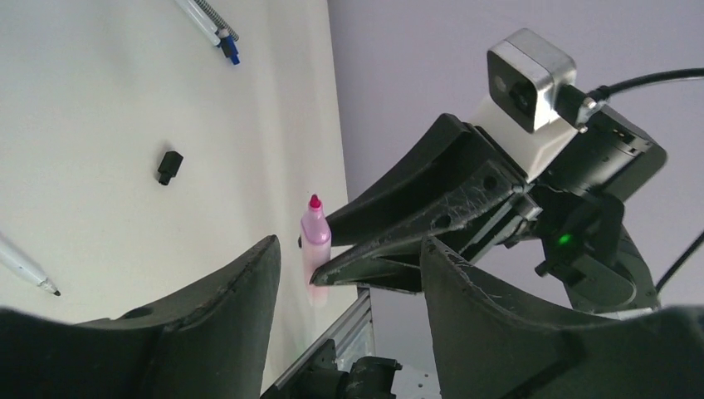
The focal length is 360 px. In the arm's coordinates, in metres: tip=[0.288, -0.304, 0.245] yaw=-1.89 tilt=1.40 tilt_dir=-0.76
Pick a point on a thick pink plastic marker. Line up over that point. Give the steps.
Thick pink plastic marker: at (316, 237)
Where the gripper would land: (26, 257)
Offset right in the picture ~ 0.027 m
Offset up in the picture ~ 0.007 m
Picture right, in the arm's axes = (cos(yaw), sin(yaw)) = (cos(-1.89), sin(-1.89)) = (-0.314, -0.949)
Picture up, in the arm's axes = (-sin(yaw), cos(yaw)) = (0.949, -0.314)
Move = offset right * picture right + offset up * picture up = 0.027 * (-0.314, -0.949) + 0.007 * (0.949, -0.314) = (-0.002, -0.028) m
New position = tip + move = (0.288, -0.304) + (-0.002, -0.028) = (0.286, -0.332) m
Length of the move = sqrt((-0.002)**2 + (-0.028)**2) = 0.028 m
Lined up to begin with (within 0.02 m)? 0.028 >= 0.02, so no
